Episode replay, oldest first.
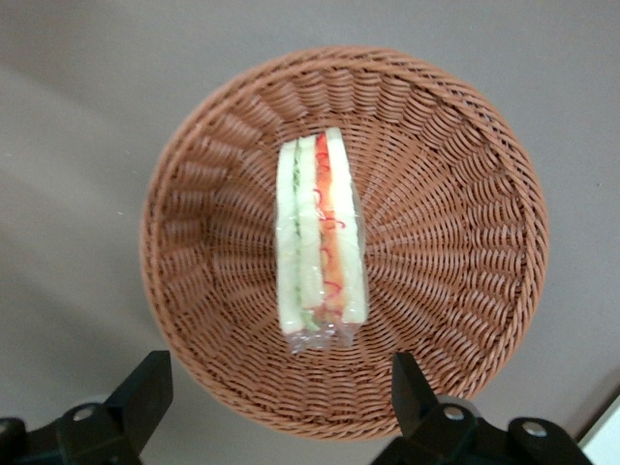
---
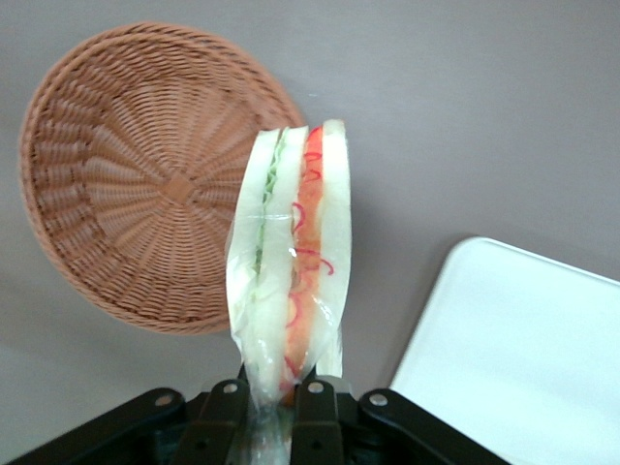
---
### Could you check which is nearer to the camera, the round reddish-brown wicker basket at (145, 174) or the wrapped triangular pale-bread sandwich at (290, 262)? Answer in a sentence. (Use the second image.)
From the camera's viewpoint, the closer of the round reddish-brown wicker basket at (145, 174) and the wrapped triangular pale-bread sandwich at (290, 262) is the wrapped triangular pale-bread sandwich.

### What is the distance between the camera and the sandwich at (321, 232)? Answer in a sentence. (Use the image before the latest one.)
The depth of the sandwich at (321, 232) is 22.4 cm.

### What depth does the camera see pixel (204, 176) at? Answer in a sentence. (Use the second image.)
Pixel (204, 176) appears at a camera distance of 38.8 cm.

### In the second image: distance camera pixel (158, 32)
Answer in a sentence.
Pixel (158, 32) sits 31.7 cm from the camera.

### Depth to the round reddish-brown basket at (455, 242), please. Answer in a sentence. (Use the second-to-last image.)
Measured from the camera, the round reddish-brown basket at (455, 242) is 30.5 cm away.

